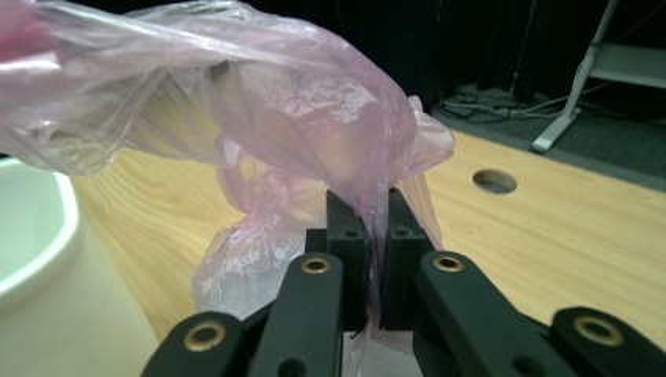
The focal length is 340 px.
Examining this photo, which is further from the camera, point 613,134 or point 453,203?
point 613,134

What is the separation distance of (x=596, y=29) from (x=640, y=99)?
428mm

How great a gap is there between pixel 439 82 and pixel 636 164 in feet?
3.105

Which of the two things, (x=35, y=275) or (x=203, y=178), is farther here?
(x=203, y=178)

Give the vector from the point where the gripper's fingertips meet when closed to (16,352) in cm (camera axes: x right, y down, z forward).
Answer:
(-14.8, 6.6, 3.8)

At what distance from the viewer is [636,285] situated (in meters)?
0.289

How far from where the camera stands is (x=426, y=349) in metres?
0.070

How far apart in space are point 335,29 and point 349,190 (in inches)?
62.57

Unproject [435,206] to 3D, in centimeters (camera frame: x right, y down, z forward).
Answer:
(11.5, 2.0, 38.1)

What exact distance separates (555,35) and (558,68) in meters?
0.171

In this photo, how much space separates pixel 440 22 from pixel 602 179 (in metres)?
1.380

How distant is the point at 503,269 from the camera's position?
0.310 meters

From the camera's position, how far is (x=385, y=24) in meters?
1.512

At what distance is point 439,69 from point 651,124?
107.9 centimetres

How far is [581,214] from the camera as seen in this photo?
1.169 feet

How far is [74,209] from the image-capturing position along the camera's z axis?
170 millimetres

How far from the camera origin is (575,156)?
4.997ft

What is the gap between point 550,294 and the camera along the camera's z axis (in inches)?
11.31

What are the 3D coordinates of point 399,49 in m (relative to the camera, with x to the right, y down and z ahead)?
(0.309, -0.637, 1.563)

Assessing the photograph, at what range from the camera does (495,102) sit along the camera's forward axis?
6.396ft

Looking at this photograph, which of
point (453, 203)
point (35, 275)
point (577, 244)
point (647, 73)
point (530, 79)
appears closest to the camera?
point (35, 275)

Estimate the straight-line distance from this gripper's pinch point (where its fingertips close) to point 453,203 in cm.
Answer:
30.0

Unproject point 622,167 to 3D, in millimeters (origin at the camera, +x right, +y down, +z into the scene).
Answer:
(1238, -89, 1445)

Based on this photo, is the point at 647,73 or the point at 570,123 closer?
the point at 647,73

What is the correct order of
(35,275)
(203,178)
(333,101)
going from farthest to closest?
1. (203,178)
2. (35,275)
3. (333,101)

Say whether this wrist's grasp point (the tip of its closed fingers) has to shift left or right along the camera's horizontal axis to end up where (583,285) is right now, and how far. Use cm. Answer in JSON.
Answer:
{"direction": "right", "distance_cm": 20.8}

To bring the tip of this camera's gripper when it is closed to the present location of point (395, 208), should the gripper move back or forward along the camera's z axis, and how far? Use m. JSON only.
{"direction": "back", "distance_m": 0.020}
